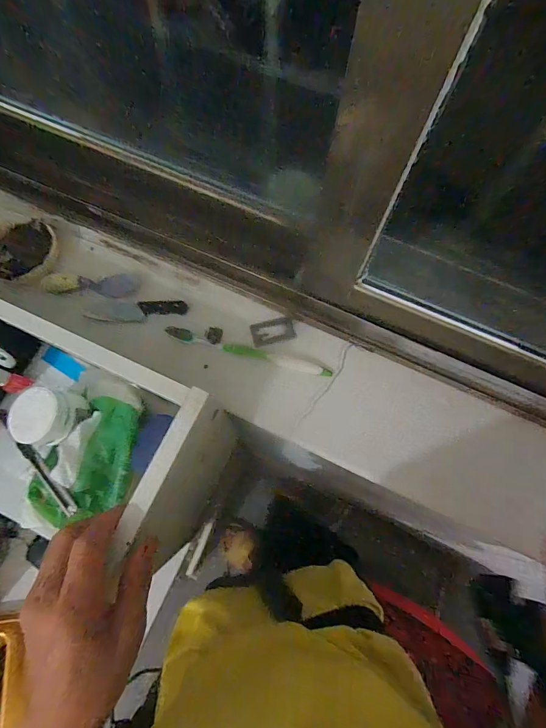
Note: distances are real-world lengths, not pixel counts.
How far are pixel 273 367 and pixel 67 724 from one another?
29.9 centimetres

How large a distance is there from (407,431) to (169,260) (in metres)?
0.338

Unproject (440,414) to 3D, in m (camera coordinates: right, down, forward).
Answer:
(0.180, 0.055, 0.373)

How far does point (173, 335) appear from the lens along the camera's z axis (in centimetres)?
37.8

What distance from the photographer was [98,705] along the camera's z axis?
0.706ft

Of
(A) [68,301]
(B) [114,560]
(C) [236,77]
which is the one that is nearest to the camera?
(B) [114,560]

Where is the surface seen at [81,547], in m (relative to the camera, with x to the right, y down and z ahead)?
(-0.127, 0.122, 0.232)

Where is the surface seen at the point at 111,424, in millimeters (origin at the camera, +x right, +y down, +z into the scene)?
(-151, 56, 327)

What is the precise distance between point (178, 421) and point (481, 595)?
293 millimetres

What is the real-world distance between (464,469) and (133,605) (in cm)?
32.2

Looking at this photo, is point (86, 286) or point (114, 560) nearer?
point (114, 560)

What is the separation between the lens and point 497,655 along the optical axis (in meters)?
0.272

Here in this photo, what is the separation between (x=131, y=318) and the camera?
386 millimetres

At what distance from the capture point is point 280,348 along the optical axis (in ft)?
1.271

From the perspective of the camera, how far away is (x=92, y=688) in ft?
0.698

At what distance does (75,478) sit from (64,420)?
0.183ft

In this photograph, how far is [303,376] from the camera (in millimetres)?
376

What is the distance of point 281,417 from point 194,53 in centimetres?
50.8

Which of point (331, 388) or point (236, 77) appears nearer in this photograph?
point (331, 388)

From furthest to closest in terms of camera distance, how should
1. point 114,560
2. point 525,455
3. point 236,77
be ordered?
point 236,77 → point 525,455 → point 114,560

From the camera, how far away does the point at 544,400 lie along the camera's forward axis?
333mm

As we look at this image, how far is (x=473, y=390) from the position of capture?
36.5 centimetres

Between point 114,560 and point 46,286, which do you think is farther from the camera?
point 46,286
